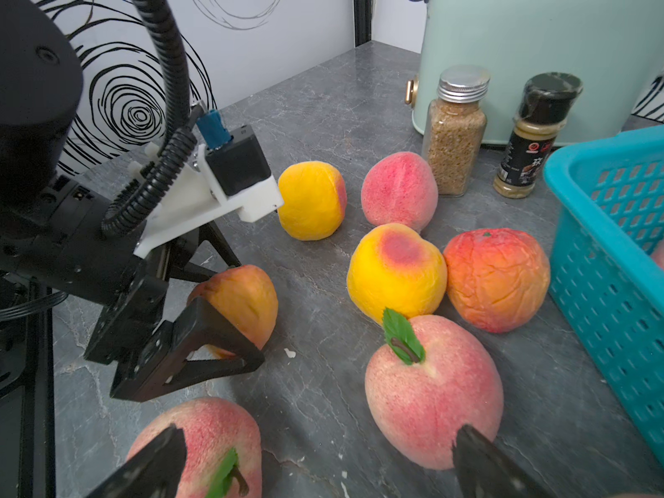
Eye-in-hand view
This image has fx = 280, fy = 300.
Query: Is the teal basket at (x=636, y=182) located on the left relative to the gripper in this image?
A: No B: Yes
Result: A
Query: Is the ribbed metal lid at (x=466, y=79) located on the left relative to the gripper in this image?
A: Yes B: No
Result: B
Query: Is the pink peach at (x=399, y=189) located on the left relative to the gripper in this image?
A: No B: Yes
Result: A
Query: Project the fingertip-to-pink peach at (x=399, y=189) vector onto the approach axis: how long is it?
A: 25.9 inches B: 3.9 inches C: 7.3 inches D: 13.8 inches
Result: C
Query: How much more must the gripper move forward for its fingers to be level with the ribbed metal lid at (x=466, y=79)?
A: 8.8 inches B: 24.9 inches C: 5.2 inches D: 14.8 inches
Result: A
